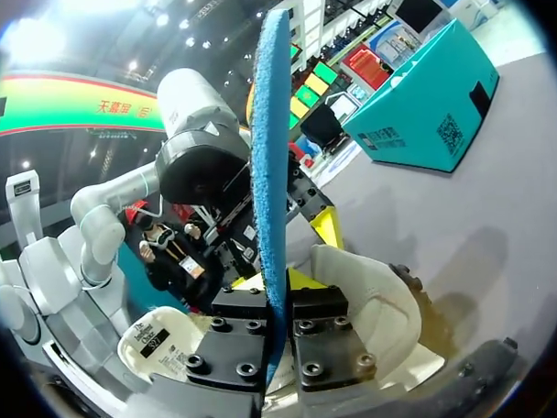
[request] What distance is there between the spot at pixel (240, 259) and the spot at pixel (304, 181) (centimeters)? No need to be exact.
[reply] About 11 centimeters apart.
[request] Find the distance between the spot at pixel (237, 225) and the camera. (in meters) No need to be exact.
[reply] Maybe 0.21 meters.
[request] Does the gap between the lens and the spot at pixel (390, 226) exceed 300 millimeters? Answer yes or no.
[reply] No
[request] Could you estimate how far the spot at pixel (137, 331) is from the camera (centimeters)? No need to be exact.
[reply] 11 centimeters, roughly.
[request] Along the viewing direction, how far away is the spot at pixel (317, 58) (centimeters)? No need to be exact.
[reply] 620 centimeters, roughly.
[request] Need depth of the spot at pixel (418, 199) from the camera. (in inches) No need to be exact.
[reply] Its depth is about 9 inches.
